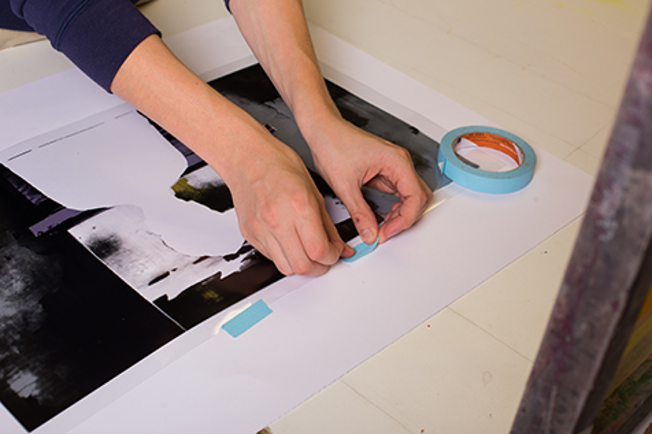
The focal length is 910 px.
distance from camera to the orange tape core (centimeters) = 111
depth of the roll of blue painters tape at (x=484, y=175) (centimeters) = 103
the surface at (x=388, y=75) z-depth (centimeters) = 123
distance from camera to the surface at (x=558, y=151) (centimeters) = 112
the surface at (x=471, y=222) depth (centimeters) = 101
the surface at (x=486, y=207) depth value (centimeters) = 103
